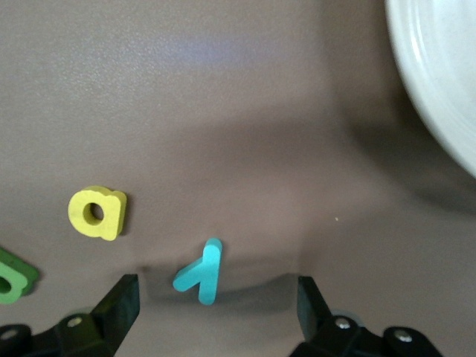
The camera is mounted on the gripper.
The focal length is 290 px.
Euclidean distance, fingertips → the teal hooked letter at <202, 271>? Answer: 2.4 cm.
